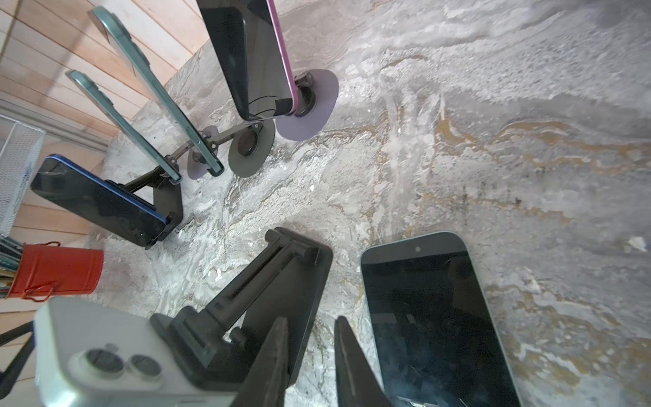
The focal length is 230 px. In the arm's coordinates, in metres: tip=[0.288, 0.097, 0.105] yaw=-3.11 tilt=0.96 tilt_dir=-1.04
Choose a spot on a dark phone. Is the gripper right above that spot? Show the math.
Dark phone: at (433, 317)
Spot straight below the gripper: (375, 310)
Gap right in the picture ≈ 0.036 m
Gap up in the picture ≈ -0.003 m
Picture right, in the arm's axes = (cos(yaw), sin(yaw)) = (cos(-3.11), sin(-3.11)) = (-1.000, -0.032)
Picture up, in the arm's axes = (-sin(yaw), cos(yaw)) = (0.032, -1.000)
Move = gap right × picture right + gap up × picture up = 0.036 × (-1.000, -0.032) + (-0.003) × (0.032, -1.000) = (-0.036, 0.002) m
Goal = tip + move = (0.288, 0.097) + (-0.036, 0.002) = (0.252, 0.099) m
Distance to move = √((-0.036)² + 0.002²) = 0.036 m
Lined up (within 0.02 m)? 0.036 ≥ 0.02, so no
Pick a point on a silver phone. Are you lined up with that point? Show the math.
Silver phone: at (106, 352)
Spot straight below the gripper: (375, 310)
Gap right in the picture ≈ -0.084 m
Gap up in the picture ≈ -0.010 m
Picture right, in the arm's axes = (cos(yaw), sin(yaw)) = (cos(-3.11), sin(-3.11)) = (-1.000, -0.032)
Picture up, in the arm's axes = (-sin(yaw), cos(yaw)) = (0.032, -1.000)
Move = gap right × picture right + gap up × picture up = -0.084 × (-1.000, -0.032) + (-0.010) × (0.032, -1.000) = (0.084, 0.013) m
Goal = tip + move = (0.288, 0.097) + (0.084, 0.013) = (0.372, 0.110) m
Distance to move = √(0.084² + 0.013²) = 0.085 m
Lined up (within 0.02 m)? 0.085 ≥ 0.02, so no
